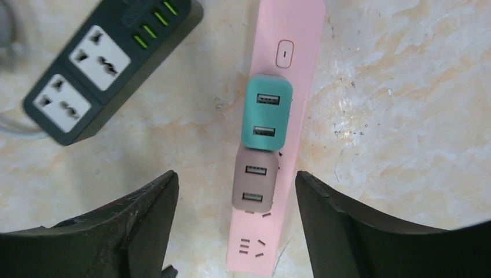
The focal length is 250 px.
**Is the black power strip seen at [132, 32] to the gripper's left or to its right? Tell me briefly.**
Left, no doubt.

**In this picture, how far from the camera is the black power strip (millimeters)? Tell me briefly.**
173 millimetres, roughly.

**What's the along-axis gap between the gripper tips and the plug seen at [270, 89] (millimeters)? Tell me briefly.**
27 millimetres from the fingertips.

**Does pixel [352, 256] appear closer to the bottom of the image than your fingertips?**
Yes.

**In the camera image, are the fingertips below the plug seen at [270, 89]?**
Yes.

